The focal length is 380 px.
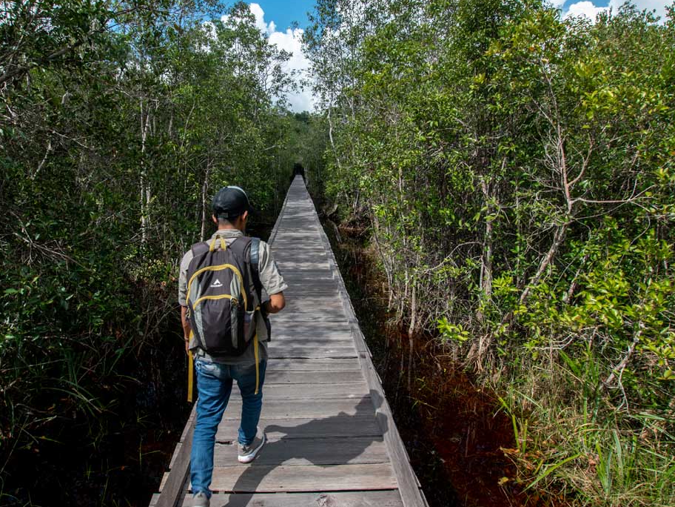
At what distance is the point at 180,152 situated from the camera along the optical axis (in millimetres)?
6928

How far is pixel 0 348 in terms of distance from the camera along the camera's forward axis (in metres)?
2.57

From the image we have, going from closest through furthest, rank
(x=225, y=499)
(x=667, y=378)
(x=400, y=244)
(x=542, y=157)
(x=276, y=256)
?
(x=225, y=499) → (x=667, y=378) → (x=542, y=157) → (x=400, y=244) → (x=276, y=256)

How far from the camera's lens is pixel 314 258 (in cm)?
871

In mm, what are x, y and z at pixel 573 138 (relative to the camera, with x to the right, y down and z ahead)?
(2533, -1254, 4269)

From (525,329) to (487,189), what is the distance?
2.06 m

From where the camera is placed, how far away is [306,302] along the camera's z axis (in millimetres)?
6137

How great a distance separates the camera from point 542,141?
4377 millimetres

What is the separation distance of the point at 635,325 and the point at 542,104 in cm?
239

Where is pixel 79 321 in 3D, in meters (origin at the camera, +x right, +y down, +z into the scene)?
(-2.53, 0.66, 3.54)

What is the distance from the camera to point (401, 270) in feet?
25.4

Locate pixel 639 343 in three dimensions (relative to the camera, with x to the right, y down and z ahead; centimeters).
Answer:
(253, 75, 344)

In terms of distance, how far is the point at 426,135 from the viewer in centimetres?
489

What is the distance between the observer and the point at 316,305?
6.05 metres

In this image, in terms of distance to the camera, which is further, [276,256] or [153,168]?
[276,256]

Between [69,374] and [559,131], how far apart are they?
230 inches

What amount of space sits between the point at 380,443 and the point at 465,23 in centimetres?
482

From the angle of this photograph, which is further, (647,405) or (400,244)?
(400,244)

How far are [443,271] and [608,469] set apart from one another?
2544mm

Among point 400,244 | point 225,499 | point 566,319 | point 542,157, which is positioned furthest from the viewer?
point 400,244

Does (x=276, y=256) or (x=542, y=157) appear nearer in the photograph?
(x=542, y=157)

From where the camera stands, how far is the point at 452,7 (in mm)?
5493

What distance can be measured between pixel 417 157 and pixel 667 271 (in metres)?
2.88
